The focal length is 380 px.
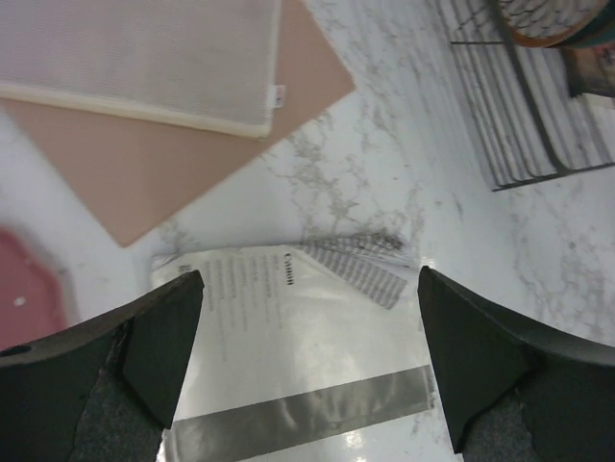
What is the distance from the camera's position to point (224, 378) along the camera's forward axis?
0.324m

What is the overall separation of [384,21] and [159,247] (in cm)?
38.7

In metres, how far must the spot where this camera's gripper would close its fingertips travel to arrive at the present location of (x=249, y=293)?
0.205

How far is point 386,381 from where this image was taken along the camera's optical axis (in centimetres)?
36.8

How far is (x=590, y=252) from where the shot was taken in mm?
499

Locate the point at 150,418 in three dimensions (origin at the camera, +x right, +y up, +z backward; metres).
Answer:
(-0.045, -0.051, -0.103)

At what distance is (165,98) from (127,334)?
31.4 cm

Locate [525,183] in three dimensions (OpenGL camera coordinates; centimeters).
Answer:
(23.9, 5.5, -42.2)

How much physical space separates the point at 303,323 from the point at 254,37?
299 millimetres

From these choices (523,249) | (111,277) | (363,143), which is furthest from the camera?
(523,249)

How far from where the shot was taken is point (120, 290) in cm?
32.5

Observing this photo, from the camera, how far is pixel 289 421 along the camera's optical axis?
335mm

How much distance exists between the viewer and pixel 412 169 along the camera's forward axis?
0.440 m

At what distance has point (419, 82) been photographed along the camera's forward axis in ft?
1.542

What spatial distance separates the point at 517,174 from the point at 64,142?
51.0 centimetres

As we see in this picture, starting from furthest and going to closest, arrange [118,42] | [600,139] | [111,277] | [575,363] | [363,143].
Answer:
[600,139] → [363,143] → [118,42] → [111,277] → [575,363]

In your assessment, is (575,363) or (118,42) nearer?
(575,363)

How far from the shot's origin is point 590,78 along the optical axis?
540mm

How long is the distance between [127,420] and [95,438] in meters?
0.013

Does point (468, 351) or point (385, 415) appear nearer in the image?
point (468, 351)

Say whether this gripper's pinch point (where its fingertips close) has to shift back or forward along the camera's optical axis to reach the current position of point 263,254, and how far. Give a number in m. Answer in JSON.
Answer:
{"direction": "forward", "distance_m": 0.204}

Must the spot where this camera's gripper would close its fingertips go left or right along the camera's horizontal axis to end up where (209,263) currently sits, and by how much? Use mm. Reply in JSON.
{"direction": "left", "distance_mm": 91}

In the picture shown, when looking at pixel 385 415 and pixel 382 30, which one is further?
pixel 382 30

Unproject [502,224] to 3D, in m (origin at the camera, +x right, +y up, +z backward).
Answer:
(0.234, 0.009, -0.463)

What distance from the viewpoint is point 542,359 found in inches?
2.70

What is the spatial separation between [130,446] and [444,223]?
1.324 feet

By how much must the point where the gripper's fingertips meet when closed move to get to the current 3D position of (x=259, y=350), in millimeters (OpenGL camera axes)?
(-46, -87, -187)
